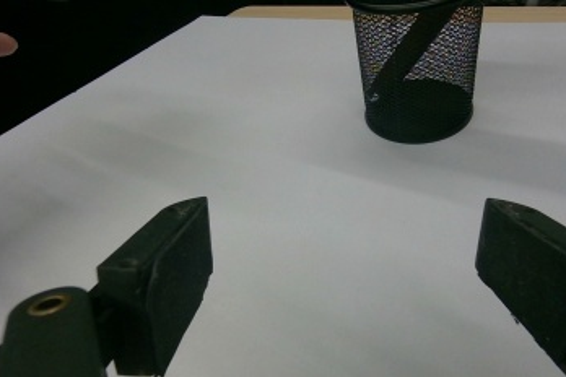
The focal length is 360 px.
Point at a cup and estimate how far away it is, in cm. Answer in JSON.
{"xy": [418, 36], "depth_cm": 20.4}
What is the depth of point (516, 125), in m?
0.251
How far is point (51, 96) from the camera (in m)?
1.082
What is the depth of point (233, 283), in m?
0.208
